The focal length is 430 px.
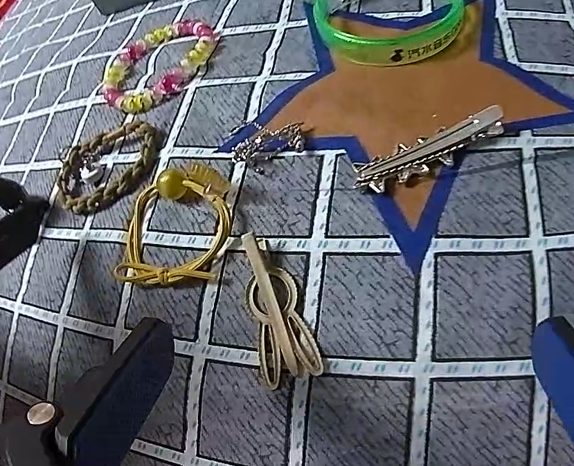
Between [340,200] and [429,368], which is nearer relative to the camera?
[429,368]

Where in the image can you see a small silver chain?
(268, 140)

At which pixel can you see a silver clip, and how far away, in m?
(428, 147), 0.150 m

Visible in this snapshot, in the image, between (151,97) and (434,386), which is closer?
(434,386)

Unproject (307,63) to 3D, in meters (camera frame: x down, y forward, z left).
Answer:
(-0.082, 0.196, -0.009)

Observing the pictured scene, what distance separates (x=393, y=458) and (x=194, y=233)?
0.375ft

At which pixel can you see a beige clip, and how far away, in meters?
[280, 323], 0.145 meters

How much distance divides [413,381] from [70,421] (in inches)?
3.95

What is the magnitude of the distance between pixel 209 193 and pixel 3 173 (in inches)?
7.35

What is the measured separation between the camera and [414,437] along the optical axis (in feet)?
0.392

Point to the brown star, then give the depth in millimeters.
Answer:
[404,98], 171 millimeters

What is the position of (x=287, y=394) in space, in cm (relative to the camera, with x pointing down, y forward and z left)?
(5.4, 13.7, 0.1)

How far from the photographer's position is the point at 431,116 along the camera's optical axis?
0.534 ft

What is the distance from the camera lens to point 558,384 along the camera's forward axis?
8.6 cm

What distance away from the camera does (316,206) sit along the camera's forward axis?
16.2 cm

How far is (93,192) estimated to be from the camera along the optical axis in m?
0.196

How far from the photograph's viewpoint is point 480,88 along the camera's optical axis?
0.160 metres

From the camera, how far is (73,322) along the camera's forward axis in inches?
6.94

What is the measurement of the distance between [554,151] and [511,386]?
0.091 metres

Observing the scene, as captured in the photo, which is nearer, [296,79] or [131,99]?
[296,79]

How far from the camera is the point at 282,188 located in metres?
0.170
